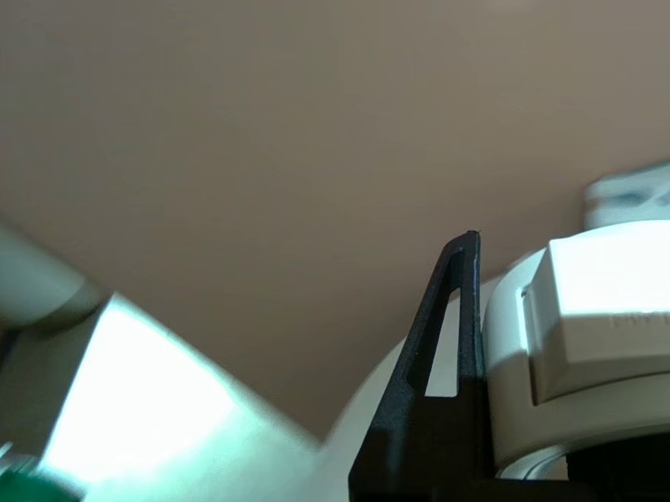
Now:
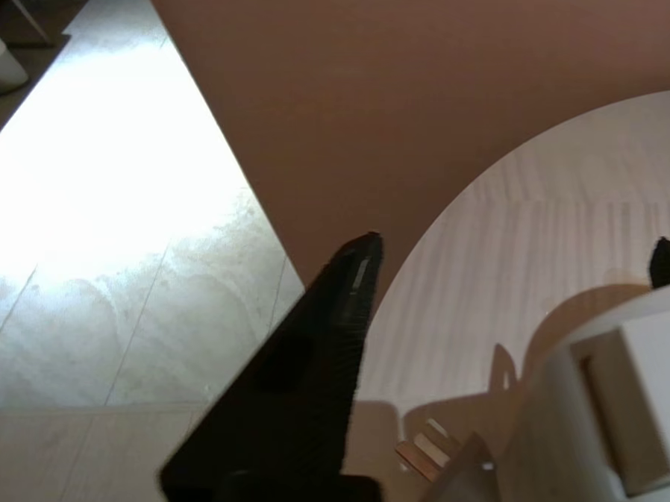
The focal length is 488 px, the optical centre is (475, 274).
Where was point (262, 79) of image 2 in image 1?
[224, 353]
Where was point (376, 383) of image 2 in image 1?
out of view
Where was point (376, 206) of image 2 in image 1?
[330, 392]
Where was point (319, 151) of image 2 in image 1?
[277, 375]
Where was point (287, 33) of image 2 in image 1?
[229, 331]
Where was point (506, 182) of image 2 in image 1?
[369, 395]
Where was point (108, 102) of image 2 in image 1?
hidden
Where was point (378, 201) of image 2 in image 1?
[330, 389]
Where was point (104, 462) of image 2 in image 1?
out of view
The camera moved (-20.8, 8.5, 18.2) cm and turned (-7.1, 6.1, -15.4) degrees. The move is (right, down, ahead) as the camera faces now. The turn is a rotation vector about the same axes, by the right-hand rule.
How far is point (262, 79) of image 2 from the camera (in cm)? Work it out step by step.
Match in image 1: (224, 353)
Lens distortion: small
Corrected for the turn = (224, 353) rotated by (7.1, -6.1, 15.4) degrees = (151, 215)
Parallax in y = 215 - 79 = 136 px
Pixels from centre = 215 - 274 = -59 px
Depth = (focal length × move down - pixels from centre × move ahead) / parallax = (488 × 8.5 - (-59) × 18.2) / 136 = (4148 - (-1073.8)) / 136 = 5221.8 / 136 = 38.4 cm
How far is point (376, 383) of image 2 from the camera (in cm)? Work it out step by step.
Match in image 1: out of view, so can't triangulate
Depth by eye ≈ 25.5 cm
